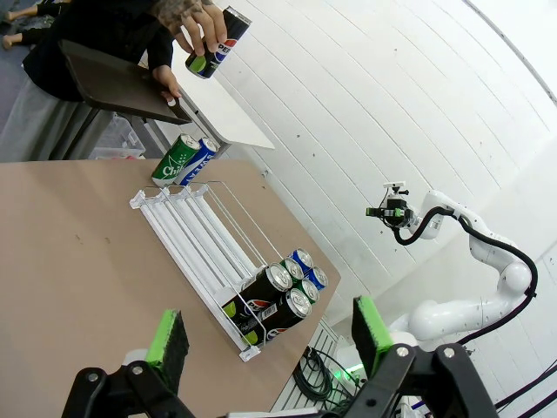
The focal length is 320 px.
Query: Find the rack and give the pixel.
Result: (196,248)
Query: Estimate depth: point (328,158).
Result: 2.13 meters.
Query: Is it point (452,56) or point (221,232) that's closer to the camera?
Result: Point (221,232).
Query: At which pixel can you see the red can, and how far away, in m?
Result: No red can in this image.
